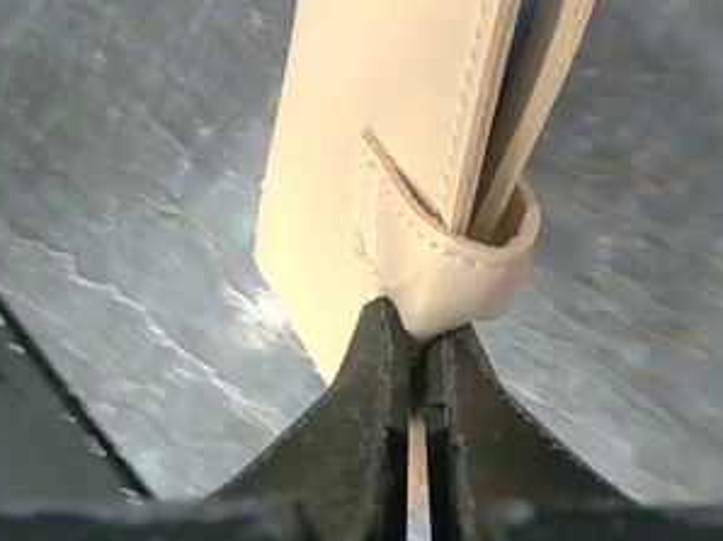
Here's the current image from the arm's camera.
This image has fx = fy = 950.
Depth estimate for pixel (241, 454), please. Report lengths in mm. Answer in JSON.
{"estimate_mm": 287}

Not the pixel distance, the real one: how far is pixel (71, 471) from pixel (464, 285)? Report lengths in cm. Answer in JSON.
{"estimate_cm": 21.8}

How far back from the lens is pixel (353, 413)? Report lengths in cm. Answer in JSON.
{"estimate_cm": 10.2}

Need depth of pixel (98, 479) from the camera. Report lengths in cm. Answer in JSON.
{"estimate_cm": 30.5}

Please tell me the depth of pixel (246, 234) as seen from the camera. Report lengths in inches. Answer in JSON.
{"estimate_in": 11.0}

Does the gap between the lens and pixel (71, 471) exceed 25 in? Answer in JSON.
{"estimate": false}

